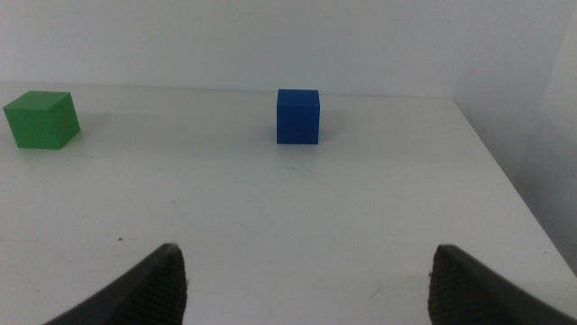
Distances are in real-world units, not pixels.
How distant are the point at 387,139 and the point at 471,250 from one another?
0.201 metres

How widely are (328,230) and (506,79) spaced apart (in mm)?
429

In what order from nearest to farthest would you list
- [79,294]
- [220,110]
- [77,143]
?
1. [79,294]
2. [77,143]
3. [220,110]

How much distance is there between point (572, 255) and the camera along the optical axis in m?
0.543

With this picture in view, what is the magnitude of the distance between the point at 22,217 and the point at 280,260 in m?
0.239

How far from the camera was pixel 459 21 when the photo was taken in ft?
1.890

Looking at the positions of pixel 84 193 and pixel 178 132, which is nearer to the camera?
pixel 84 193

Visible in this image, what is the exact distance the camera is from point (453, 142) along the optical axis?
20.08 inches

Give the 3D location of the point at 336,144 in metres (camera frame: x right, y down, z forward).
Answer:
(0.066, -0.024, 0.499)

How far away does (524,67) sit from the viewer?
0.601m

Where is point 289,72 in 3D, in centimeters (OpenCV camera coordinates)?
(1.1, -14.2, 63.0)

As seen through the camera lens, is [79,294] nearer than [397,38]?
Yes

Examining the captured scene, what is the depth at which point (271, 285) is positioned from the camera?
30.6 centimetres

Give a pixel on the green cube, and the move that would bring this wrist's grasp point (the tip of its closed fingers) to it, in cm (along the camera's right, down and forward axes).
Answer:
(41, 118), offset (-27.5, -8.3, 33.7)

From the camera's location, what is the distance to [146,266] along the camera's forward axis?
9.9cm

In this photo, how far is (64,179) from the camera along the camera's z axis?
0.425m

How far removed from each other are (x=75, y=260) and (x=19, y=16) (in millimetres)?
475

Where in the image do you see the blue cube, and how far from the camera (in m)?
(297,116), 0.473 m

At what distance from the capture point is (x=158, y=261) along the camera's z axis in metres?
0.101
